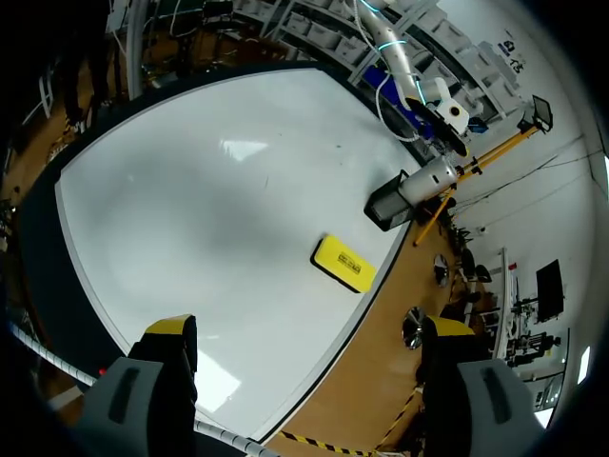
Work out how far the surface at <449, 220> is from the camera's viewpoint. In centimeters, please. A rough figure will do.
209cm
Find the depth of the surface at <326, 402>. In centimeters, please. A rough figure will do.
92cm
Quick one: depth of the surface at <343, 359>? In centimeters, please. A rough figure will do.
107cm
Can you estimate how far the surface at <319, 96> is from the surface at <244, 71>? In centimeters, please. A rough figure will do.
24cm
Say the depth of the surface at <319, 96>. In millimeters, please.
495mm
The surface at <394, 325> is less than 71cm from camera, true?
no
